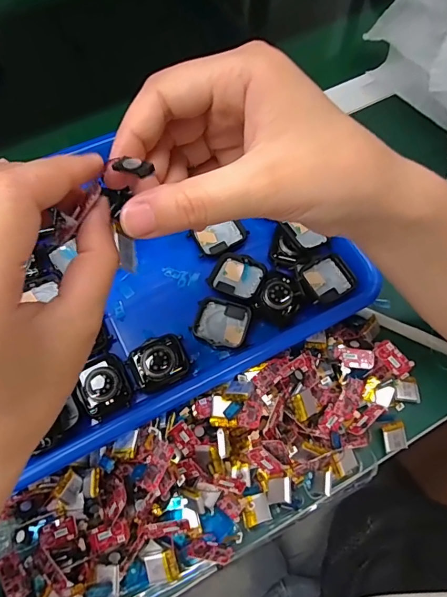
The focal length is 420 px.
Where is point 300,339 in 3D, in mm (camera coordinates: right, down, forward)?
(60, 32, 329)

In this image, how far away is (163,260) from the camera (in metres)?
0.36

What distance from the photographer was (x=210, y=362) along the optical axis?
1.056ft

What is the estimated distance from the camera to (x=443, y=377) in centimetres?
33.6

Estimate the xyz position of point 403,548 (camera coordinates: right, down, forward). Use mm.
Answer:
(149, 207, 348)

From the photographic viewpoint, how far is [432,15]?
375mm

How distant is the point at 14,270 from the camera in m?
0.12

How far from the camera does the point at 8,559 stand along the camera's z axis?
27.0 cm

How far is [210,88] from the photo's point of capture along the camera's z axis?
0.531 feet

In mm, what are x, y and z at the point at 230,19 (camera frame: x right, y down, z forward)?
(29, -1149, 1728)

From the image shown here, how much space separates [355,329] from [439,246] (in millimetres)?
147

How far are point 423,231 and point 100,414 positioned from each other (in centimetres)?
24.1

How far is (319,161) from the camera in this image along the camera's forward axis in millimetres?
158

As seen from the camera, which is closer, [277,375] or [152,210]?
[152,210]

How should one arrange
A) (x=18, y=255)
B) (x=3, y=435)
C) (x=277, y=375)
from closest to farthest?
(x=18, y=255)
(x=3, y=435)
(x=277, y=375)

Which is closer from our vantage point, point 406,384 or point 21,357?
point 21,357

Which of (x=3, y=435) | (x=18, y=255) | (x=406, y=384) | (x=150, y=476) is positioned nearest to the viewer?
(x=18, y=255)

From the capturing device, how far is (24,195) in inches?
5.08

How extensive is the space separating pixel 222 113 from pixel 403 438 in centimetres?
26.8

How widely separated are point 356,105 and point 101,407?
1.286ft

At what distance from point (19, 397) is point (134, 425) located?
6.08 inches

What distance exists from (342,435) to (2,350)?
0.812 ft
